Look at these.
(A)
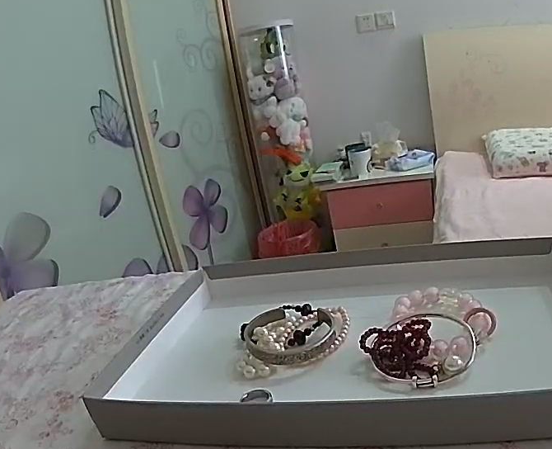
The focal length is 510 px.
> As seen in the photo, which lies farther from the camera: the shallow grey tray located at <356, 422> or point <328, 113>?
point <328, 113>
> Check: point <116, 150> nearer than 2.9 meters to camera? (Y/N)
Y
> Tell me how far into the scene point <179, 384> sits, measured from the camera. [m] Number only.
0.35
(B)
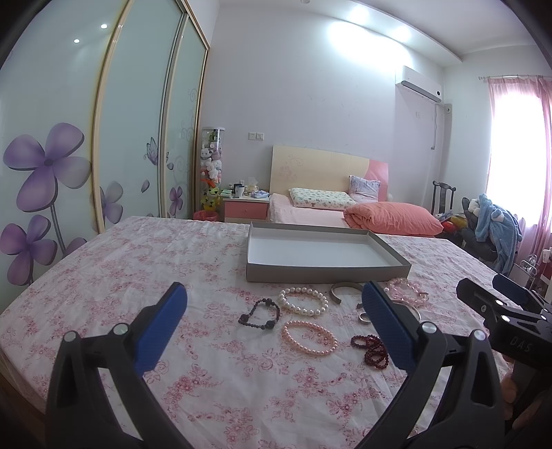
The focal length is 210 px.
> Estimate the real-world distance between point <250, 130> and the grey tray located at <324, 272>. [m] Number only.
2.18
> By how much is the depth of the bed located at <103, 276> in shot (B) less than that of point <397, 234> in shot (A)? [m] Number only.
1.75
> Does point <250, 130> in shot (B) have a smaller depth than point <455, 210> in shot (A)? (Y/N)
N
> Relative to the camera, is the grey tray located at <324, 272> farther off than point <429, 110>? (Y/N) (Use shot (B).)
N
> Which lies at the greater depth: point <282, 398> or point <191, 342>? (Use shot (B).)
point <191, 342>
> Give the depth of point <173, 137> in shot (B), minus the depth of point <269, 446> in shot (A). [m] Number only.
1.29
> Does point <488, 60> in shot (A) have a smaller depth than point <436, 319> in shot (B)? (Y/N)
N
